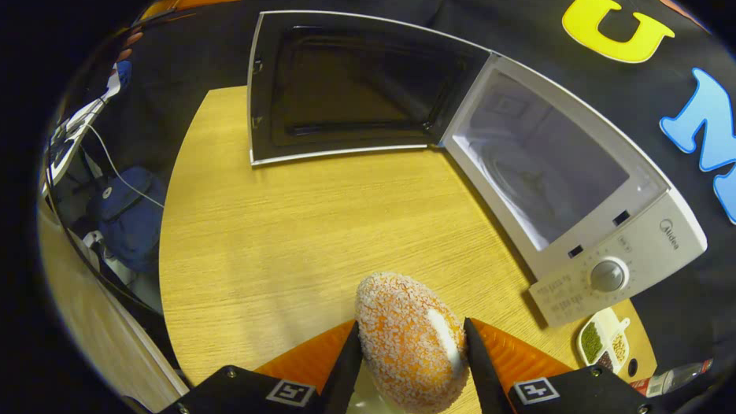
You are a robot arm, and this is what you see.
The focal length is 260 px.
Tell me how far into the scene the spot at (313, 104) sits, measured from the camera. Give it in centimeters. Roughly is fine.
30 centimeters
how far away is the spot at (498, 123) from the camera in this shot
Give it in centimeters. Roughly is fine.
43 centimeters
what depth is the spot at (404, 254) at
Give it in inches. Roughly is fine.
11 inches
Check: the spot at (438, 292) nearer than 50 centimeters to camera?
yes
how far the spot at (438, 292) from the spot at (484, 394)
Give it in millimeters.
194 millimeters
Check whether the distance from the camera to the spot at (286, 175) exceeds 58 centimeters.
no
